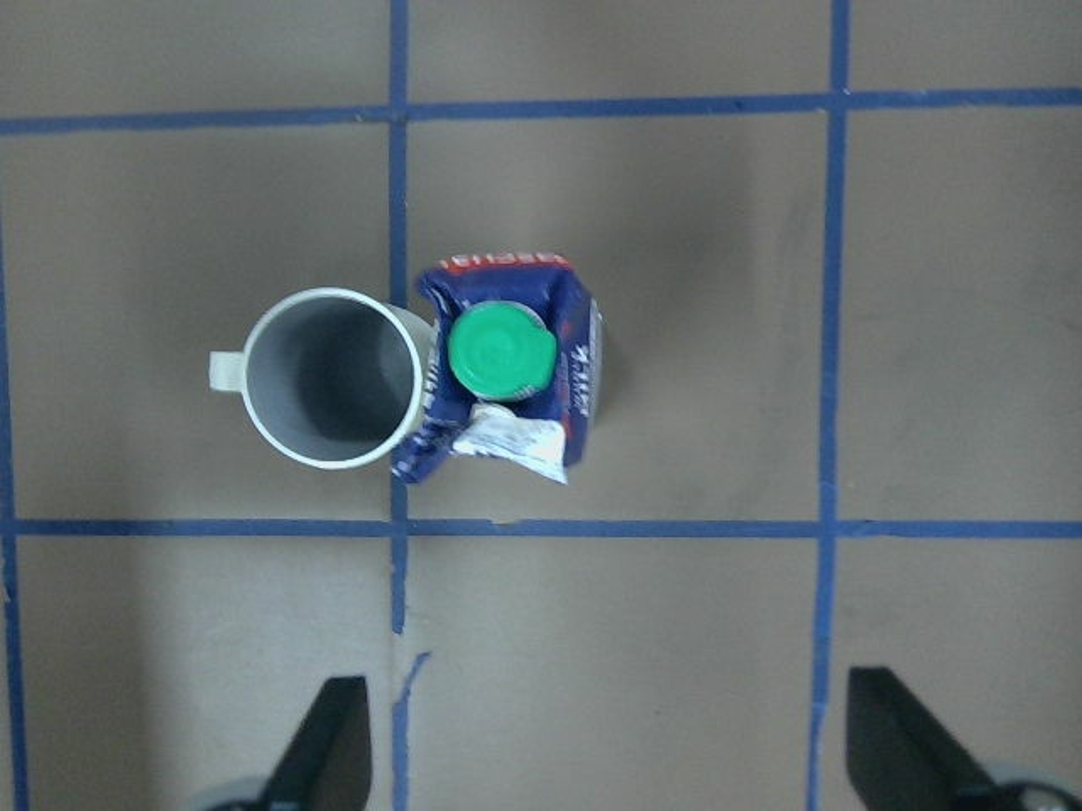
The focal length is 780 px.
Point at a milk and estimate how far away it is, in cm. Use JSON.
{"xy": [502, 365], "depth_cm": 25.0}
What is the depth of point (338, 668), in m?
0.463
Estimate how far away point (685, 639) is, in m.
0.452
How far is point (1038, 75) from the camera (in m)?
0.419
